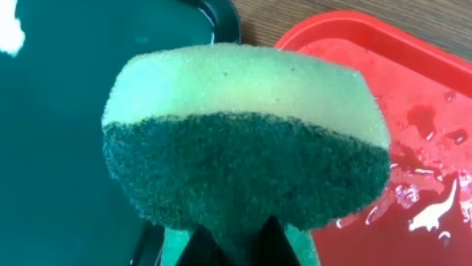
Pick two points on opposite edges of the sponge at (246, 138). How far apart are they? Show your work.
Physical size ≈ 4.0 cm
Opposite edges: (220, 246), (269, 50)
Size in the image = √((269 − 220)² + (246 − 50)²) = 202 px
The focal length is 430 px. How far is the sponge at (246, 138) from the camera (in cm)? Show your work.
Distance from the camera = focal length × physical size ÷ size in the image = 430 × 4.0 ÷ 202 = 8.5 cm
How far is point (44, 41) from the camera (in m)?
0.220
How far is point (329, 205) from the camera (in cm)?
8.8
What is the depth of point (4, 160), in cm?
22.0
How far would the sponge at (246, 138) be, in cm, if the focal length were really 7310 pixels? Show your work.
Distance from the camera = focal length × physical size ÷ size in the image = 7310 × 4.0 ÷ 202 = 144.8 cm
